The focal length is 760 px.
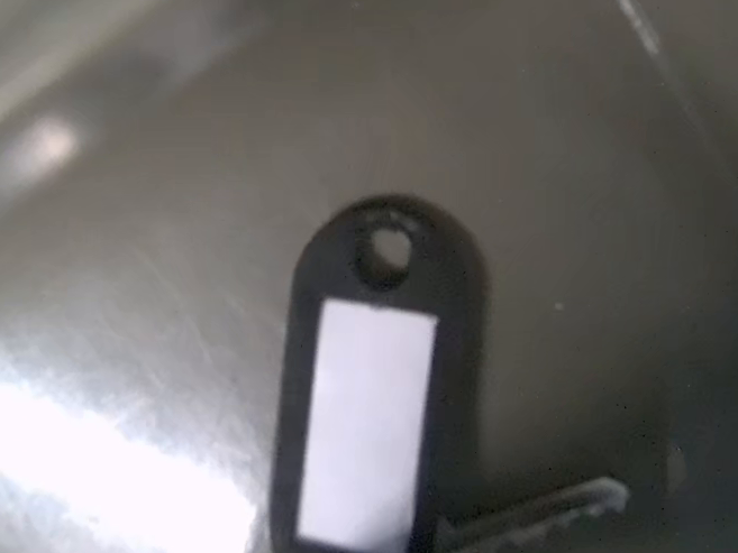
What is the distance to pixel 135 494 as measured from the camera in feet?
0.291

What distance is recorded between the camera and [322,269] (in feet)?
0.261

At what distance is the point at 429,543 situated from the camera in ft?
0.328

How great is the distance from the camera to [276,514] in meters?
0.091

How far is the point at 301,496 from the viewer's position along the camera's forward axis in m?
0.092
